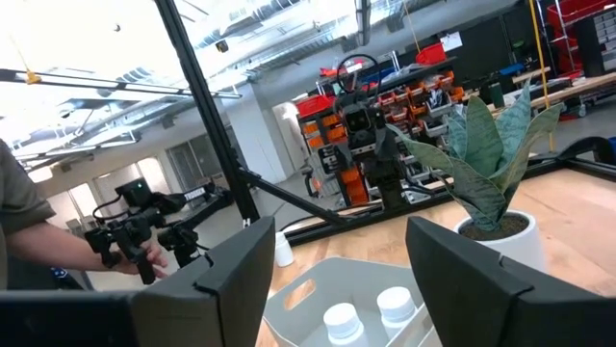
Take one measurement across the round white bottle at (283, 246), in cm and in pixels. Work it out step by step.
True size ≈ 8.0 cm
Endpoints: (283, 232), (283, 266)
Size in pixels = 266 - 232 = 34 px
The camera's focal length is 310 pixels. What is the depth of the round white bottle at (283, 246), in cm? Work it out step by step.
Depth = focal length · true size / size in pixels = 310 · 8.0 / 34 = 72.9 cm
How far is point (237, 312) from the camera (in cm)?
6.9
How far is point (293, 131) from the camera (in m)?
5.36
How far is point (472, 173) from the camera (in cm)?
35.2
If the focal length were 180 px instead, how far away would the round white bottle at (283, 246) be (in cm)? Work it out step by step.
Depth = focal length · true size / size in pixels = 180 · 8.0 / 34 = 42.4 cm
